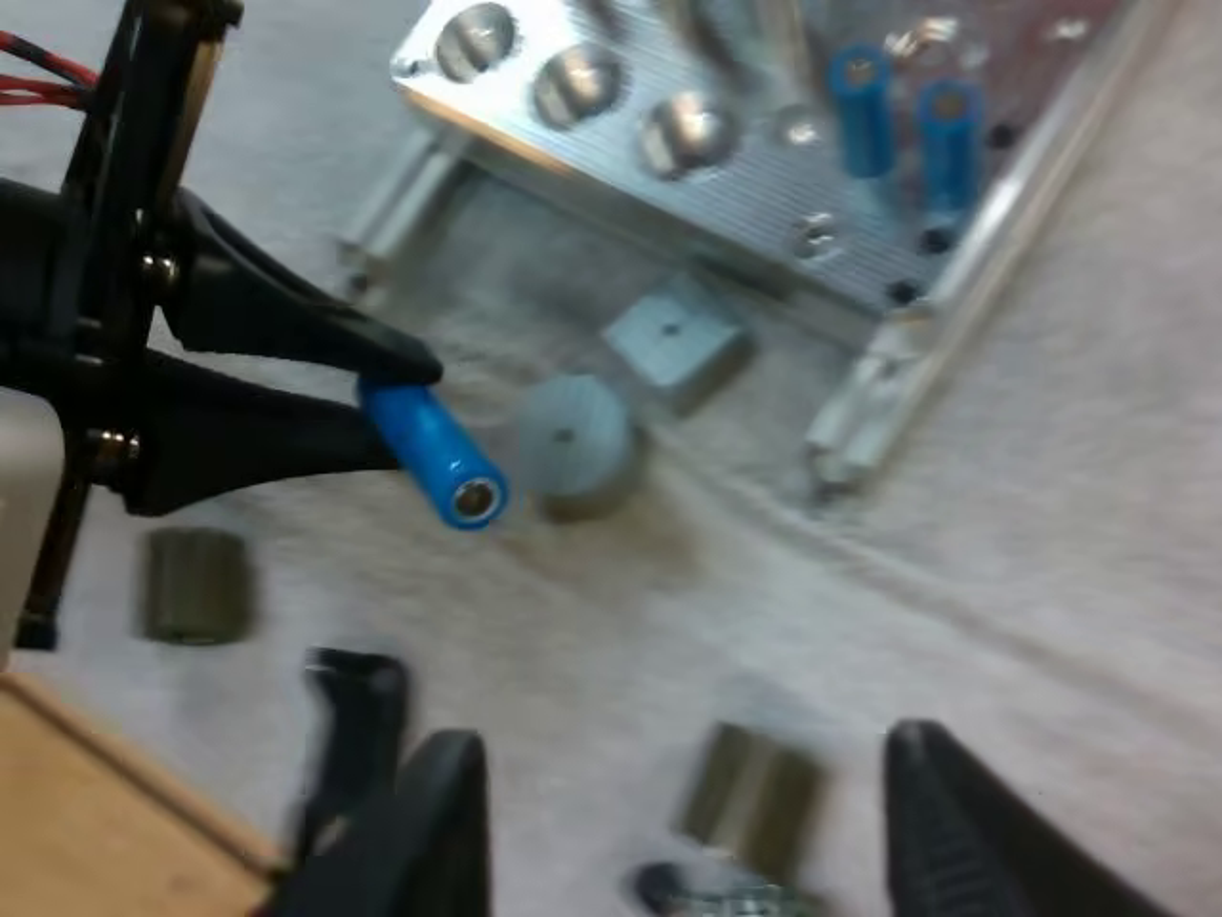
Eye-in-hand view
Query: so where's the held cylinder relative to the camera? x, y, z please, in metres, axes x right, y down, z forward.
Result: -0.048, -0.006, 0.294
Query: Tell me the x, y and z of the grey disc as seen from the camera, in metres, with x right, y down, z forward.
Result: -0.019, -0.013, 0.430
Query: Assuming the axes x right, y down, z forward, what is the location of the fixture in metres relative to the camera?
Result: 0.051, -0.124, 0.421
